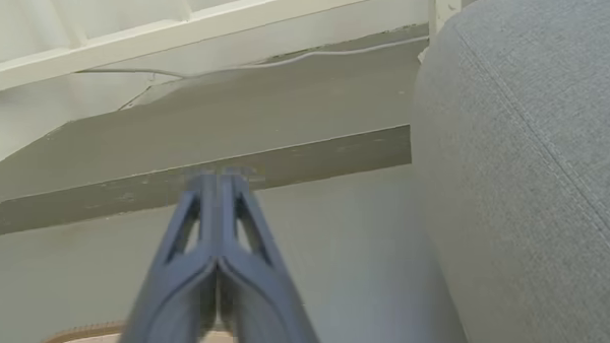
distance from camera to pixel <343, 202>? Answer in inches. 28.9 in
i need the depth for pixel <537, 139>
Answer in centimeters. 31.4 cm
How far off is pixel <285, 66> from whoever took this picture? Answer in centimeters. 96.0 cm
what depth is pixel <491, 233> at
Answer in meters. 0.336 m
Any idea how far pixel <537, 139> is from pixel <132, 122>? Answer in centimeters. 75.6 cm
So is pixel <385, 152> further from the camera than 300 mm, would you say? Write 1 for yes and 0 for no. 1
